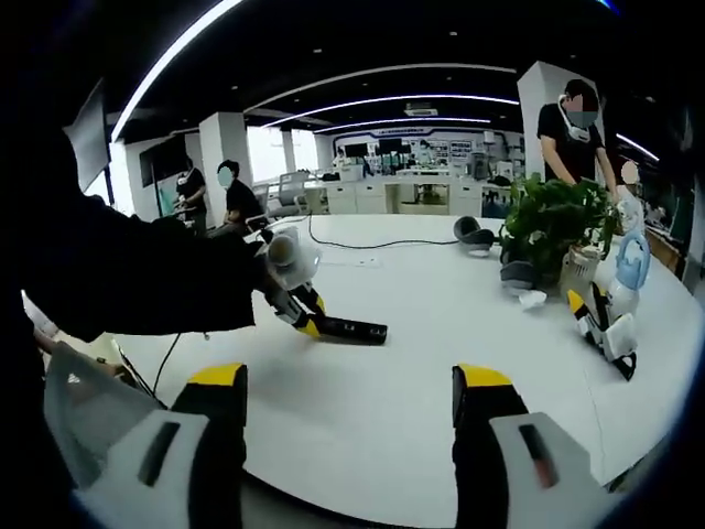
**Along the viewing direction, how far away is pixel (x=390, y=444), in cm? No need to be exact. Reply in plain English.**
The depth of pixel (x=390, y=444) is 21 cm.

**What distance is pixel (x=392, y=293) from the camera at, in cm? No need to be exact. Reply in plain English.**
The camera depth at pixel (x=392, y=293) is 51 cm.

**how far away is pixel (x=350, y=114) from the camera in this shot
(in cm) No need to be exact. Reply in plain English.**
The camera sees pixel (x=350, y=114) at a depth of 527 cm.

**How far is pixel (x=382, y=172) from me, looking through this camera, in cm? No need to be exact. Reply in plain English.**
The depth of pixel (x=382, y=172) is 537 cm.

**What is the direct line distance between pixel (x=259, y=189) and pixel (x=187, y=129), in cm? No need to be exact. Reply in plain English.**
The segment joining pixel (x=259, y=189) and pixel (x=187, y=129) has a length of 362 cm.

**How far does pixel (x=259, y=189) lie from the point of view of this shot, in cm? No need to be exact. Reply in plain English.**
The camera depth at pixel (x=259, y=189) is 285 cm.

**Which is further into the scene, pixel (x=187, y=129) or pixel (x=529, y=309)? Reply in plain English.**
Measured from the camera, the farther of pixel (x=187, y=129) and pixel (x=529, y=309) is pixel (x=187, y=129).

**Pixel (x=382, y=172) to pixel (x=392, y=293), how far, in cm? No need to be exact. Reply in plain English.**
Taking depth into account, pixel (x=382, y=172) and pixel (x=392, y=293) are 543 cm apart.

